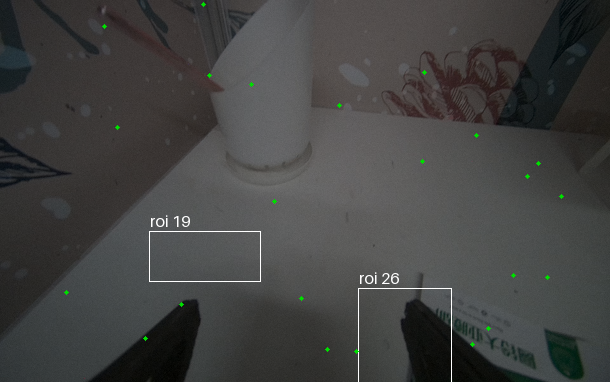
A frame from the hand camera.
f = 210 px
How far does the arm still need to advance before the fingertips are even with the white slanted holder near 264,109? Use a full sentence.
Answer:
Counting only the direction the gripper points, the white slanted holder near 264,109 is ahead of the jaw tips by 15.0 centimetres.
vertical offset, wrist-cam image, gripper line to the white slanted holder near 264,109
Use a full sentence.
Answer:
In the tool frame, the up-or-down offset from the tool line to the white slanted holder near 264,109 is 5.7 centimetres up.
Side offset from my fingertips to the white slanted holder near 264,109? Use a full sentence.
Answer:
The horizontal offset in the image from the tool tip to the white slanted holder near 264,109 is 3.5 centimetres to the left.
